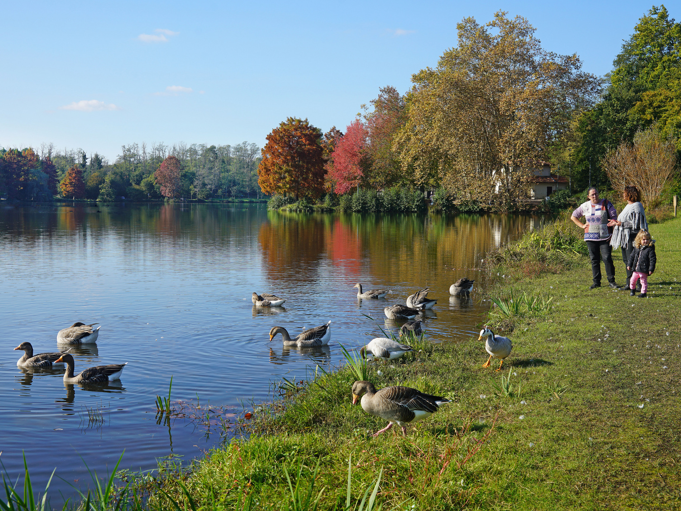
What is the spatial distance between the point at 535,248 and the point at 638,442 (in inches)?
644

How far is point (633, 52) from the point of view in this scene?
72637 millimetres

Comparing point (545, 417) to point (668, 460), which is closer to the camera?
point (668, 460)

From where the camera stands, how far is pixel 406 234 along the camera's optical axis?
3894cm

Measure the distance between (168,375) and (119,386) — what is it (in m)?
0.88

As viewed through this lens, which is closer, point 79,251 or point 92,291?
point 92,291

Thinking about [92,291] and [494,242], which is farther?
[494,242]

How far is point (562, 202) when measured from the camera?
6216 cm

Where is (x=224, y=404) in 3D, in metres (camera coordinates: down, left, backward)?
(2.36, 1.83, -8.31)

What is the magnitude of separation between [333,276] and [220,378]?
1214 centimetres

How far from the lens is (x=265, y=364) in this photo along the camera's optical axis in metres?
10.5

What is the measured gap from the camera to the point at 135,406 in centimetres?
834

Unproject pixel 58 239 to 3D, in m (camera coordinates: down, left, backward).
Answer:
(-1.05, 18.60, -34.37)

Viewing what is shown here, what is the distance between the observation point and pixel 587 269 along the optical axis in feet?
58.9

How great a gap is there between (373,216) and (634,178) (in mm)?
29453

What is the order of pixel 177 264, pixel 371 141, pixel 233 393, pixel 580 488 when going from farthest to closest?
pixel 371 141 > pixel 177 264 > pixel 233 393 > pixel 580 488

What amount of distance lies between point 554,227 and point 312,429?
1924 centimetres

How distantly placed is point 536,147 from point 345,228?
1662 cm

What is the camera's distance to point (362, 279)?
20.4m

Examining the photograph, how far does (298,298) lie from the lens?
17.4 metres

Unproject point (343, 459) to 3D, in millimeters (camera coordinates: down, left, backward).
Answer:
(2116, -33, -5485)

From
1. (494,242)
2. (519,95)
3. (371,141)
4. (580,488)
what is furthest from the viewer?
(371,141)

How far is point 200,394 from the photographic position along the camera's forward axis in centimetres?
880
